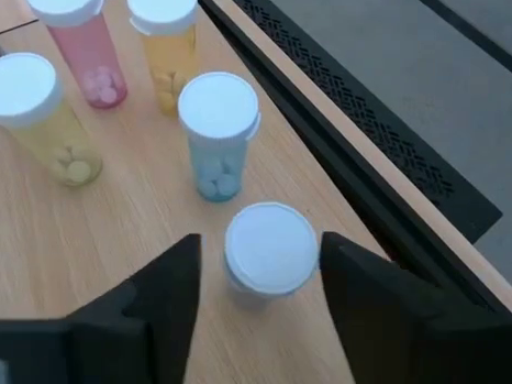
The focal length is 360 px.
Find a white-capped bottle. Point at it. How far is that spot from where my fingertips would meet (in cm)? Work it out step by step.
Where the fingertips would meet: pixel (265, 249), depth: about 10.9 cm
White-capped bottle: pixel (270, 250), depth: about 10.0 cm
Forward = object depth - fingertip depth = 10.0 - 10.9 = -0.9 cm
Right of the fingertips: about 0.1 cm
Down from the fingertips: about -0.1 cm
Total distance = sqrt(forward^2 + right^2 + down^2) = sqrt((-0.9)^2 + 0.1^2 + (-0.1)^2) = 0.9 cm
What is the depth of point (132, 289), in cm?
6.9
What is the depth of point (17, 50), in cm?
20.3
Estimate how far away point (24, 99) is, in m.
0.12
